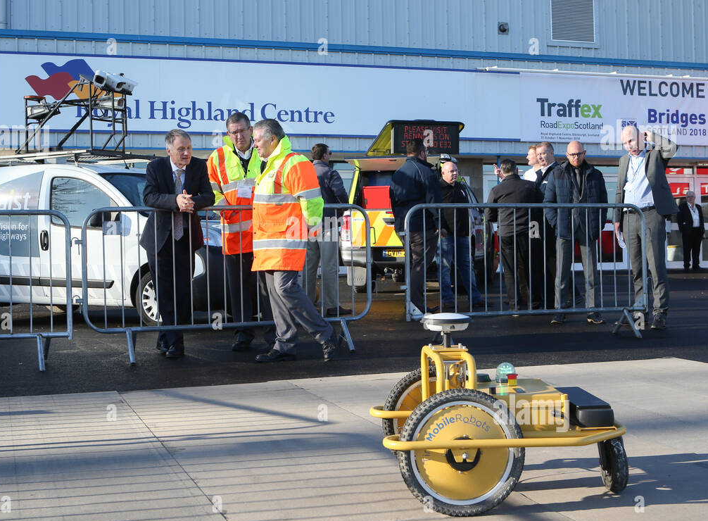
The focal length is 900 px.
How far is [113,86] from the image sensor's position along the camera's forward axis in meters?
12.5

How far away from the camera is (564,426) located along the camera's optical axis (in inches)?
148

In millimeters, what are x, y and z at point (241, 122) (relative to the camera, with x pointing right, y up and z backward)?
(-960, 1177, -7632)

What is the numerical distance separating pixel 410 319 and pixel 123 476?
4667mm

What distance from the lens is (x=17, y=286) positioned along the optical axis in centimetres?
968

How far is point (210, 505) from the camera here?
12.1 ft

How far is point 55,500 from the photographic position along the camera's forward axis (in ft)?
12.3

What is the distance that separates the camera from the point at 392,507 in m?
3.69

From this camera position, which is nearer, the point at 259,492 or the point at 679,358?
the point at 259,492

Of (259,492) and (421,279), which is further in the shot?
(421,279)

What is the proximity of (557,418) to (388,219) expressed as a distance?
961 centimetres

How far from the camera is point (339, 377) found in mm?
6654

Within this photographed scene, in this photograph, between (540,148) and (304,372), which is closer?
(304,372)

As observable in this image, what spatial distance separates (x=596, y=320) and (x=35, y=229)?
621 cm

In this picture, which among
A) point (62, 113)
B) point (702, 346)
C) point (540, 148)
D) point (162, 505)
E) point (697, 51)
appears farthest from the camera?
point (697, 51)

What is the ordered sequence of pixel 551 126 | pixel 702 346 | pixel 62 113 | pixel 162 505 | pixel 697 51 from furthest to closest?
pixel 697 51
pixel 551 126
pixel 62 113
pixel 702 346
pixel 162 505

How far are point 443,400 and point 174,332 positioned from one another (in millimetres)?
4515

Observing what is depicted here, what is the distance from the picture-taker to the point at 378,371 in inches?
273

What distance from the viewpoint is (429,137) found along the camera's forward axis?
613 inches

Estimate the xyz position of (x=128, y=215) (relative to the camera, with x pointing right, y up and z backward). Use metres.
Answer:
(-2.35, 0.47, -9.27)

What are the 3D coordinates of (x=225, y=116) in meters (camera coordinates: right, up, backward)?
(-2.44, 2.74, -16.95)

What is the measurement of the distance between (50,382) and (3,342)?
265cm

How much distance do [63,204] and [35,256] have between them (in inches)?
25.7
